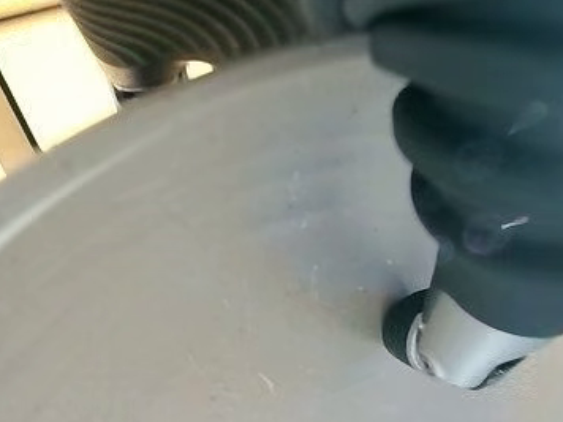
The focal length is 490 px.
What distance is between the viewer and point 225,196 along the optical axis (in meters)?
0.078

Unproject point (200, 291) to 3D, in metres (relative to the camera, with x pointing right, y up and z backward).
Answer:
(-0.014, -0.014, -0.084)

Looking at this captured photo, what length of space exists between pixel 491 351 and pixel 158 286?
0.192 ft

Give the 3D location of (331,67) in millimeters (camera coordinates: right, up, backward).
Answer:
(7, 19, -74)

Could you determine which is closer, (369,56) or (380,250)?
(369,56)

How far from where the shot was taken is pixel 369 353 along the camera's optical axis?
0.369ft

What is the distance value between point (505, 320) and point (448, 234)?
1.9 cm

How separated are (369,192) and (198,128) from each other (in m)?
0.036

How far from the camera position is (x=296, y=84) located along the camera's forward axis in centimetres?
7.3

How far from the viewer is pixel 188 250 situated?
79 mm

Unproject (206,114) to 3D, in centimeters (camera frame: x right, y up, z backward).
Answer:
(-1.0, 1.2, -6.8)

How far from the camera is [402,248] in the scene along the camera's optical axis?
0.337 ft

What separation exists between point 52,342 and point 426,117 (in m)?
0.061

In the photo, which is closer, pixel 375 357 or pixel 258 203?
pixel 258 203

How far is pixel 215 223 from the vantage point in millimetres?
79

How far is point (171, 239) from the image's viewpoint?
0.076m

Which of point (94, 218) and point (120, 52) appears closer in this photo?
point (94, 218)

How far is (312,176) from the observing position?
0.277 feet

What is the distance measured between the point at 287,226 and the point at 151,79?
39 mm

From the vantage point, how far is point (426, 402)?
12.6cm
